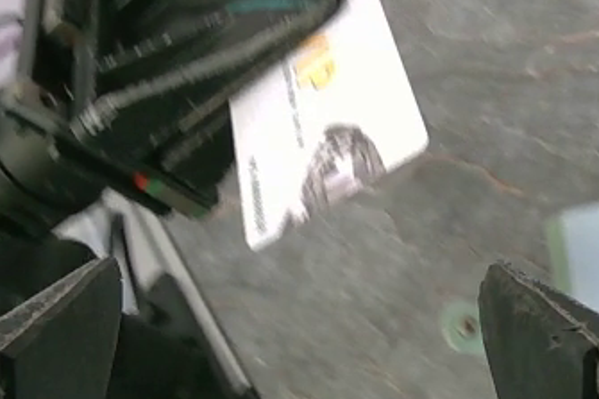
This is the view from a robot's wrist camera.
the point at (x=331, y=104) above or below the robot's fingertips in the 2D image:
above
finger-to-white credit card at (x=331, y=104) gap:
0.051 m
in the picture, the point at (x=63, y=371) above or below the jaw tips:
below
